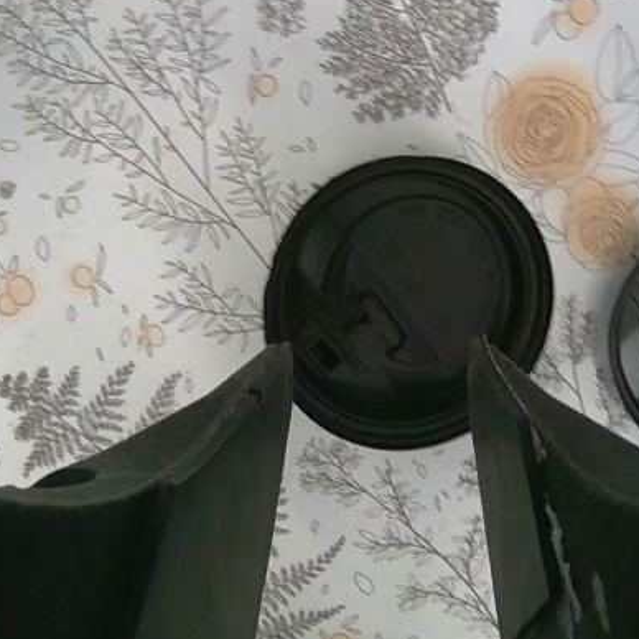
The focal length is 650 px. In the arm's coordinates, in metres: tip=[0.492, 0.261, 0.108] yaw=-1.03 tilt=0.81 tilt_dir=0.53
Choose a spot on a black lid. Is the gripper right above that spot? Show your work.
Black lid: at (412, 259)
Going straight down, the gripper lands at: (380, 323)
Gap right in the image ≈ 0.010 m
Gap up in the image ≈ 0.021 m
Image right, in the arm's axes = (cos(yaw), sin(yaw)) = (cos(-1.03), sin(-1.03)) = (0.515, -0.857)
Image up, in the arm's axes = (-sin(yaw), cos(yaw)) = (0.857, 0.515)
Move = gap right × image right + gap up × image up = 0.010 × (0.515, -0.857) + 0.021 × (0.857, 0.515) = (0.023, 0.002) m
Goal = tip + move = (0.492, 0.261) + (0.023, 0.002) = (0.515, 0.263) m
Distance to move = √(0.023² + 0.002²) = 0.023 m
Lined up (within 0.02 m)? 0.023 ≥ 0.02, so no
